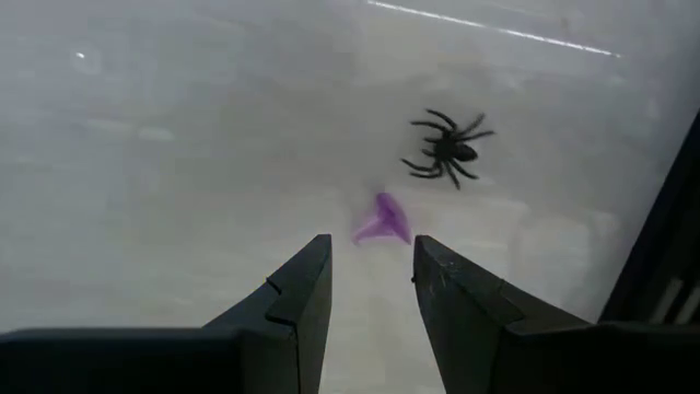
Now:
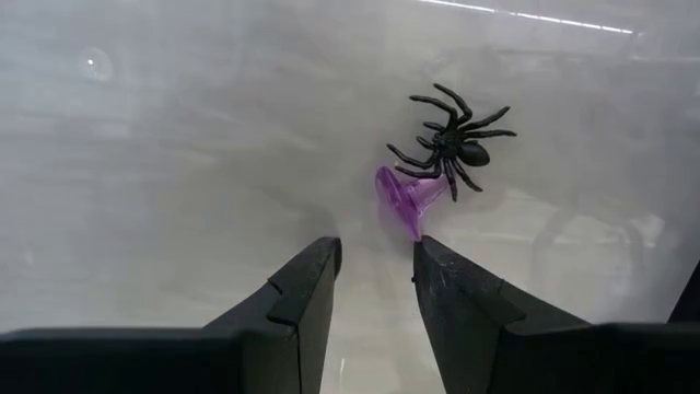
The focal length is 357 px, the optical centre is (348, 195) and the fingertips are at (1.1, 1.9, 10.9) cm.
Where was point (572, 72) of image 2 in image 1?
[551, 89]
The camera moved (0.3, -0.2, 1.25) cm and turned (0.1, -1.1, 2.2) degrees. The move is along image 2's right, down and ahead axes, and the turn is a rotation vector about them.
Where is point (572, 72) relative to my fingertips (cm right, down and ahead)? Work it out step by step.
Match in image 1: (551, 89)
Lens distortion: small
Without the rotation = (551, 89) rotated by (-0.1, 1.1, -2.2) degrees = (556, 81)
Parallax in x = 556 - 572 = -16 px
Pixels from centre = 556 - 348 = 208 px
Depth = (focal length * move right - pixels from centre * move ahead) / parallax = (357 * 0.3 - 208 * 1.25) / (-16) = (107.1 - 260) / (-16) = -152.9 / (-16) = 9.6 cm
Right of the camera = (x - centre x) * depth / focal length = (572 - 348) * 9.6 / 357 = 6.0 cm
Down from the camera = (y - centre y) * depth / focal length = (72 - 195) * 9.6 / 357 = -3.3 cm
Offset = (right, down, depth) - fingertips = (6.0, -3.3, 9.6) - (1.1, 1.9, 10.9) = (4.9, -5.2, -1.3) cm
Would the fingertips close on that exact spot? no
